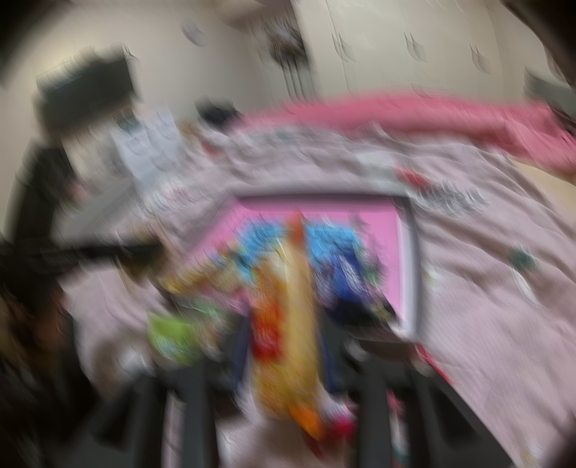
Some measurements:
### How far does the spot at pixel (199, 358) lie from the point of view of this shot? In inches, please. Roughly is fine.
Roughly 3 inches.

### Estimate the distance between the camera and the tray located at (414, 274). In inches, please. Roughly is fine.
About 8 inches from the camera.

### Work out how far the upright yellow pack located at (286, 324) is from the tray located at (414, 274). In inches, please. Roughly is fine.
approx 7 inches

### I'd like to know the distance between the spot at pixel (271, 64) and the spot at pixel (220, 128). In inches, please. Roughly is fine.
It comes to 66 inches.

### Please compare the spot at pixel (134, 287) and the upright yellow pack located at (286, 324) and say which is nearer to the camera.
The upright yellow pack located at (286, 324), by the look of it.

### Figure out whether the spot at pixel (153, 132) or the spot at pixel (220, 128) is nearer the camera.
The spot at pixel (153, 132) is the nearer one.

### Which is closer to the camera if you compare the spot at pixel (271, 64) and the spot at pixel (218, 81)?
The spot at pixel (218, 81) is closest.

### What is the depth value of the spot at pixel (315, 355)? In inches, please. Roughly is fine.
Roughly 3 inches from the viewpoint.

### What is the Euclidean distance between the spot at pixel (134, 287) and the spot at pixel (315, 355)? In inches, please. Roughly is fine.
Around 7 inches, point to point.

